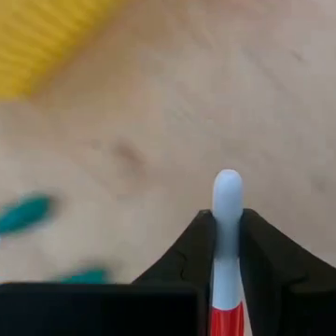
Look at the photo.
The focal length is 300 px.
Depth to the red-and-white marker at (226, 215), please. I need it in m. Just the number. 0.098
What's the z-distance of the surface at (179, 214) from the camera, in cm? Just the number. 15.9
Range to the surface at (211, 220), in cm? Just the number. 9.2
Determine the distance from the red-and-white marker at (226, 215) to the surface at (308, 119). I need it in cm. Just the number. 7.5
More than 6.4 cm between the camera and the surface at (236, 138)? yep
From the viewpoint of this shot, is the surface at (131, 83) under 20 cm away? yep
